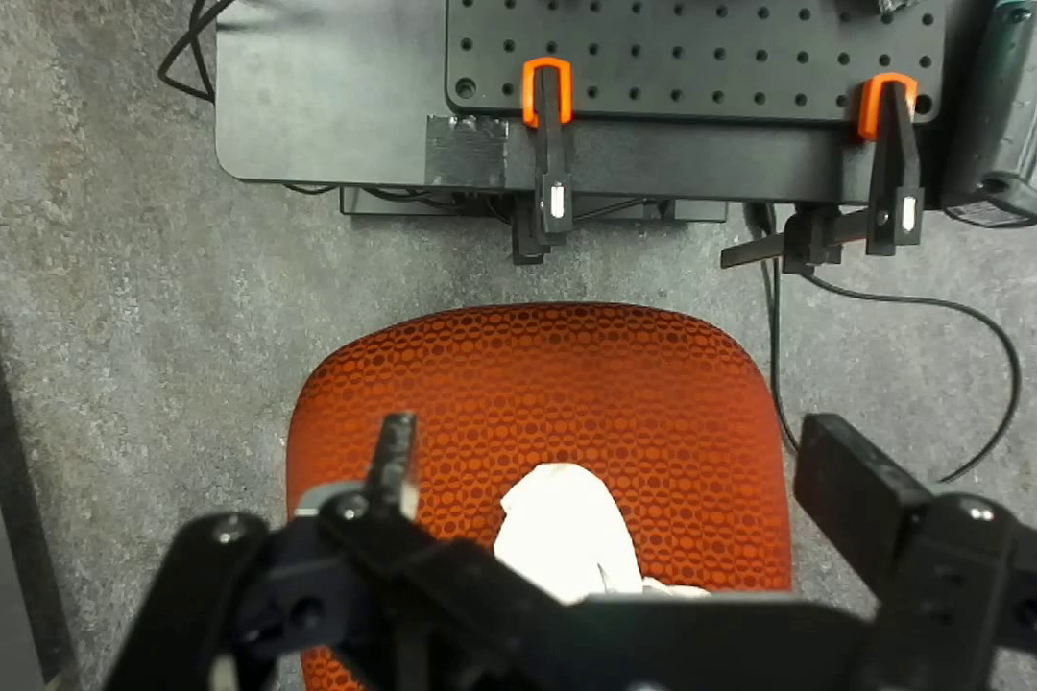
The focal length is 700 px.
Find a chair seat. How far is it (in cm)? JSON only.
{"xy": [616, 390], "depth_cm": 73.1}
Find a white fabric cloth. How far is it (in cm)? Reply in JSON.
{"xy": [562, 540], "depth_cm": 67.1}
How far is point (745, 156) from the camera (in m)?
0.467
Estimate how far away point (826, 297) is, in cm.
127.5
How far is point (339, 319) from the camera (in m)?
1.258
